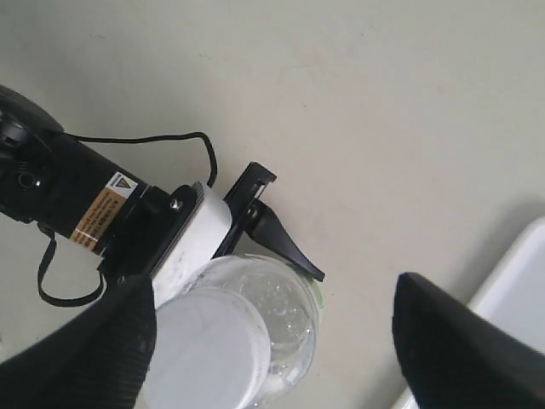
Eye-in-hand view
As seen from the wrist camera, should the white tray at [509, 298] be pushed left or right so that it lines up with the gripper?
left
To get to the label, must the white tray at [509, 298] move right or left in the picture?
left
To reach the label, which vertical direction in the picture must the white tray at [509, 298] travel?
up
